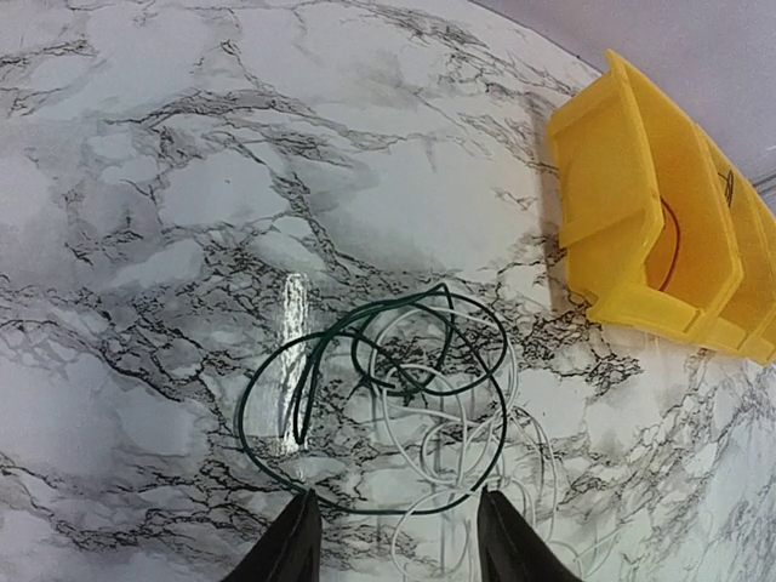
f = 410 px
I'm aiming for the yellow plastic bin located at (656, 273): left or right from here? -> Easy: right.
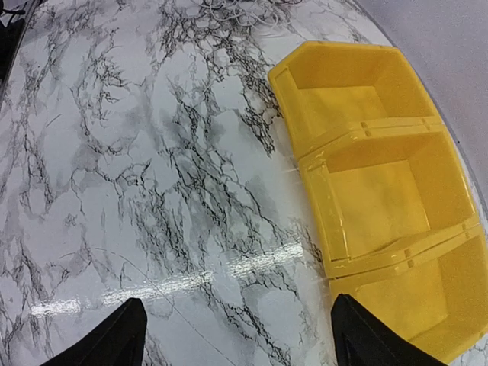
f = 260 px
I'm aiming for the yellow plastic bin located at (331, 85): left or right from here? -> Easy: right.
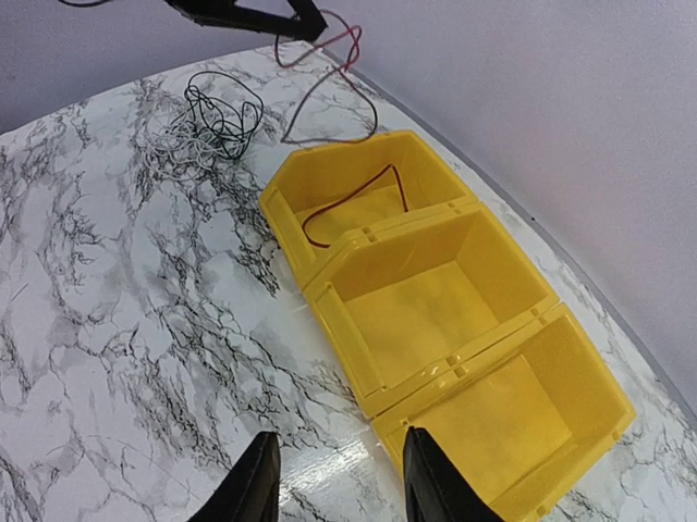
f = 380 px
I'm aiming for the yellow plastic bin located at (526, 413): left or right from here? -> Easy: right.
